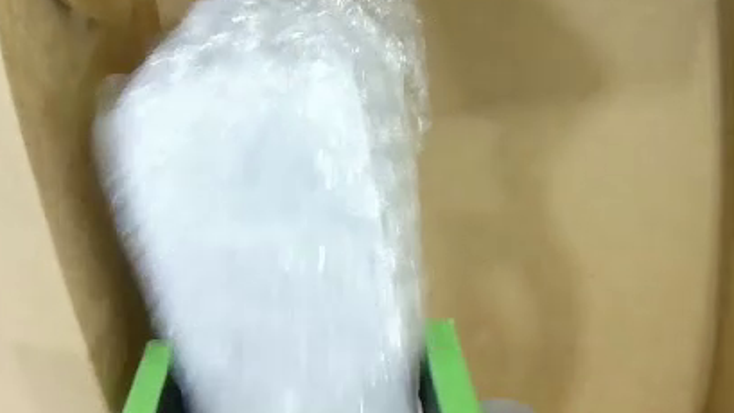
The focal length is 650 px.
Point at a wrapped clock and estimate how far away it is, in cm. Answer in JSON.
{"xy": [273, 281], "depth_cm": 12.4}
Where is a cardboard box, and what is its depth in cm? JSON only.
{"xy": [612, 65], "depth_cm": 18.3}
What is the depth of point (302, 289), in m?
0.124
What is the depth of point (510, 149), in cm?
19.6
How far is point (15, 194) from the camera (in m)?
0.132
